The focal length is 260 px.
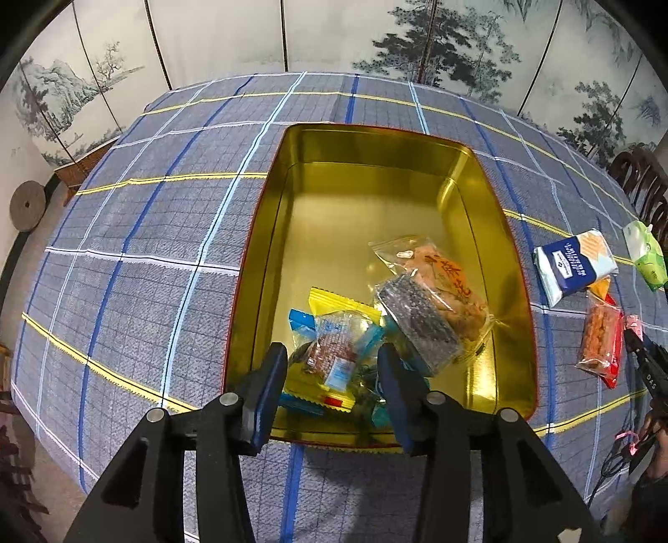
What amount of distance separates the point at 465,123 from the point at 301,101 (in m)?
0.258

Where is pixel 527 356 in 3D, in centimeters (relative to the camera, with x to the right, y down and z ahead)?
(11.9, 4.5, 12.0)

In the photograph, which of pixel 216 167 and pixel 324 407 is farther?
pixel 216 167

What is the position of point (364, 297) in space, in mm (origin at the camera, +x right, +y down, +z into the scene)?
(23, 9, 184)

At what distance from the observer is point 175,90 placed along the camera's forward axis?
0.380 m

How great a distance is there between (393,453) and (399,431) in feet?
0.300

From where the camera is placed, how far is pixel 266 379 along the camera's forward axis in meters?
0.086

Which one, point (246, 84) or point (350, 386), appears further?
point (246, 84)

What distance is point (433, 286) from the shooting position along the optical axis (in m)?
0.152

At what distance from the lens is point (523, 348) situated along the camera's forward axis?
126 millimetres

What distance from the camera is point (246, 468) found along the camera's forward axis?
127 mm

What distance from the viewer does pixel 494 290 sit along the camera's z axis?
171mm

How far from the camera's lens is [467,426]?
0.210 feet

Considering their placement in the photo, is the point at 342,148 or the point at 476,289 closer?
the point at 476,289

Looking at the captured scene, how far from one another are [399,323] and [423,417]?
2.74 inches

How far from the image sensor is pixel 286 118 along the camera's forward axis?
28.6 centimetres

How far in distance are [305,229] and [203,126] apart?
0.854 ft

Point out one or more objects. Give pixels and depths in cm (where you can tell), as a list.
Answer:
- yellow-edged clear packet [334, 343]
- checked tablecloth [146, 251]: 19.4 cm
- dark seeded bar [418, 326]: 13.6 cm
- gold tin [480, 176]: 18.3 cm
